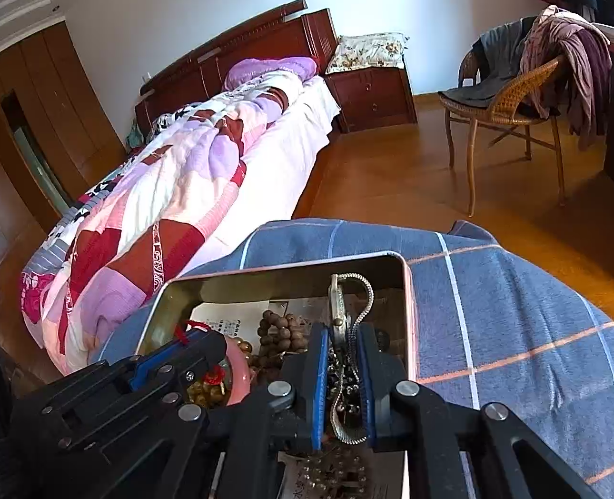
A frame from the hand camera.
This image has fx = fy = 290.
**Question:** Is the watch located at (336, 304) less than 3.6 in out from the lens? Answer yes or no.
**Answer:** No

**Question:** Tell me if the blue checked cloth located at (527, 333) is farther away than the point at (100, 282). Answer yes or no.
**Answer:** No

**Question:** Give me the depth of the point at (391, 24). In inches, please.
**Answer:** Approximately 60.9 in

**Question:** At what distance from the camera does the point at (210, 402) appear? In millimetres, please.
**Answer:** Approximately 167 mm

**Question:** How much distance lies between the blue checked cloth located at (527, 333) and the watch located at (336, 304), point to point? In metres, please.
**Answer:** Approximately 0.122 m

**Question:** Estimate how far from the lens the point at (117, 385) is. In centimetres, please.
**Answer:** Approximately 12.0 cm

